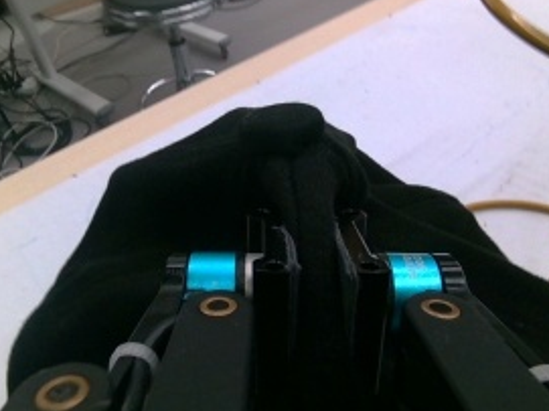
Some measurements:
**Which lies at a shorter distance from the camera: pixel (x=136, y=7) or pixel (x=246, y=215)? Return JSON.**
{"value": "pixel (x=246, y=215)"}

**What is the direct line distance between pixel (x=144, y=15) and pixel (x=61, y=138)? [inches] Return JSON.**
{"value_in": 25.6}

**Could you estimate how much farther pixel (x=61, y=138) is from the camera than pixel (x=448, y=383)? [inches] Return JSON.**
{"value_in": 54.7}

